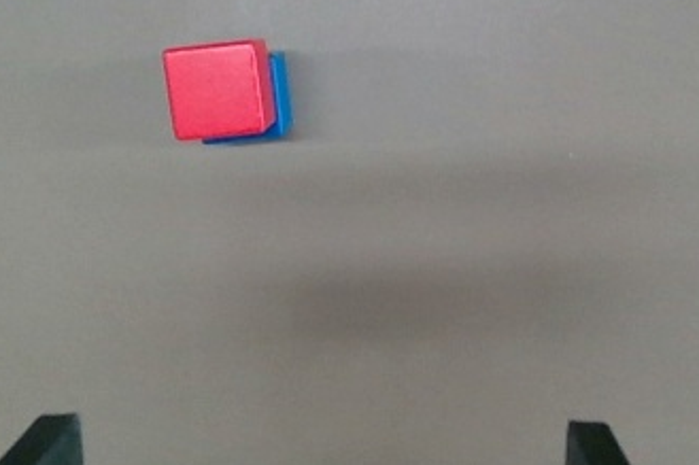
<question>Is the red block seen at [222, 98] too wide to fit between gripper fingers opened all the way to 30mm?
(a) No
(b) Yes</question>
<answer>(b)</answer>
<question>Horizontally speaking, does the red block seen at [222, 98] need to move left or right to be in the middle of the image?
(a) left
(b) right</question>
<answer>(b)</answer>
